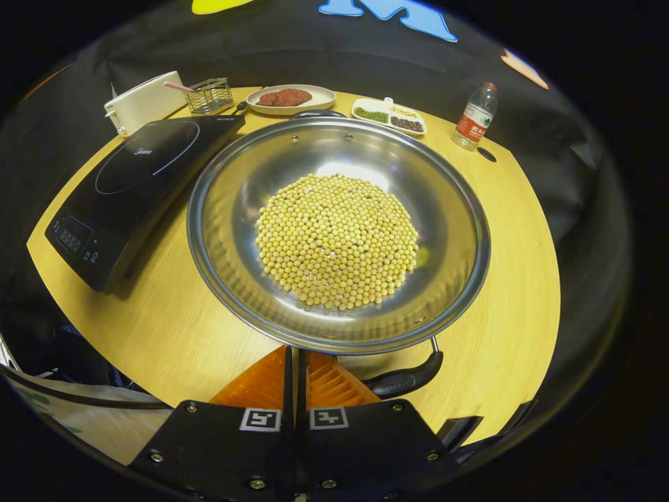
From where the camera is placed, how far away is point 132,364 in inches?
5.32

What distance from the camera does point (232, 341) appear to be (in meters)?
0.175

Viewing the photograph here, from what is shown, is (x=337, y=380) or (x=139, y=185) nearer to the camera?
(x=337, y=380)

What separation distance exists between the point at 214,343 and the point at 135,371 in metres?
0.115

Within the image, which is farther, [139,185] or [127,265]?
[139,185]

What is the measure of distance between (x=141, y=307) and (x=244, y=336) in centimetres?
12.9

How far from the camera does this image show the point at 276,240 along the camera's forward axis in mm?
203

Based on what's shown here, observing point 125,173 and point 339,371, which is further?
point 125,173

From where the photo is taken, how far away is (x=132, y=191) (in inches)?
7.27

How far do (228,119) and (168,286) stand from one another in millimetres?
306

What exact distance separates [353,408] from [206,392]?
165 mm

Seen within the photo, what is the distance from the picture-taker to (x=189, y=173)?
21.9 centimetres

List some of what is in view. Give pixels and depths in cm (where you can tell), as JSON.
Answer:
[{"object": "bottle", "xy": [474, 115]}, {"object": "black induction cooktop", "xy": [136, 185], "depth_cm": 19.0}, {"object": "wide steel pot", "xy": [237, 195]}, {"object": "wire basket", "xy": [206, 93]}, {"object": "white toaster", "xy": [143, 102]}]

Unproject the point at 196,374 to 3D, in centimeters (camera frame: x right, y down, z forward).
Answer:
(-12.3, 13.3, 15.0)

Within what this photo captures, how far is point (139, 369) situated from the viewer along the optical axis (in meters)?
0.134

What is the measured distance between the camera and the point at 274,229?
0.208 metres

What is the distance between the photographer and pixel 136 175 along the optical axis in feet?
0.652

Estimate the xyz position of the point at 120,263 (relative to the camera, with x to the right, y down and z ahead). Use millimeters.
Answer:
(-209, 13, 145)
